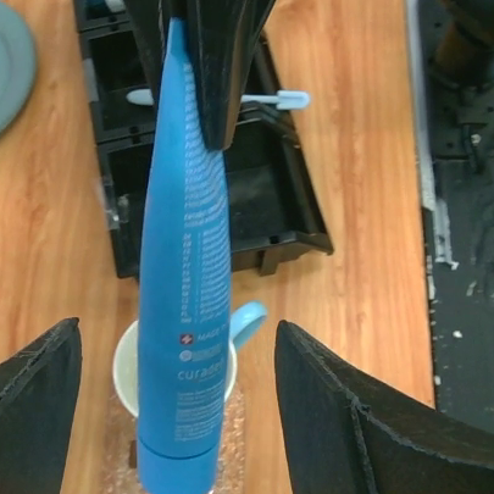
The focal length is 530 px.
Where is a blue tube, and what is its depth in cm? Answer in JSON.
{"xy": [184, 253], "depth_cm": 13.6}
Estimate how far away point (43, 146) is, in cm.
53.8
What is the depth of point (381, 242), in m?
0.48
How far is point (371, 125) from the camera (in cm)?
51.6
